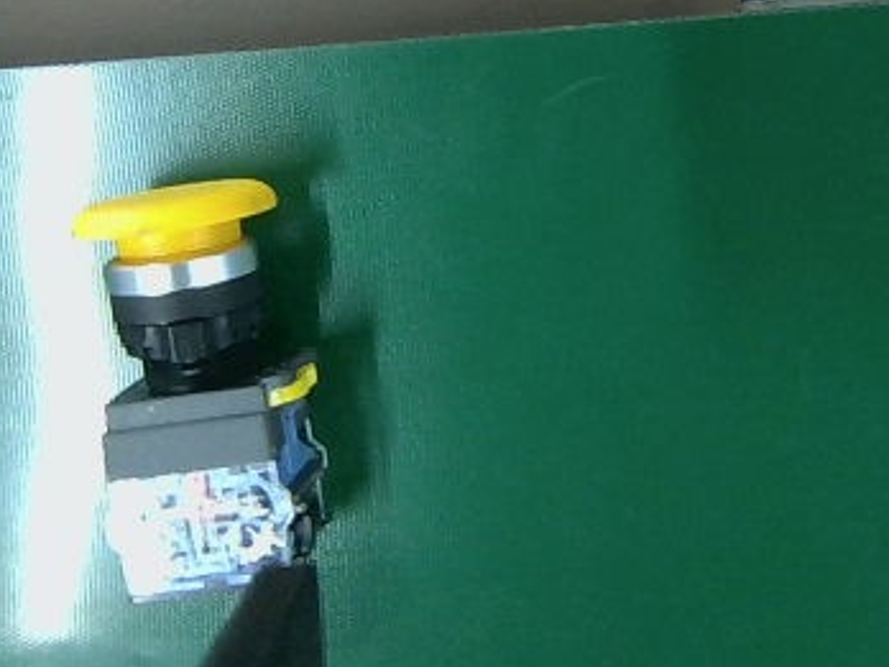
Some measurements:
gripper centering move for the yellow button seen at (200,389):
9.0cm left / 0.2cm up
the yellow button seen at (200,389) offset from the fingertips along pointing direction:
8.0cm
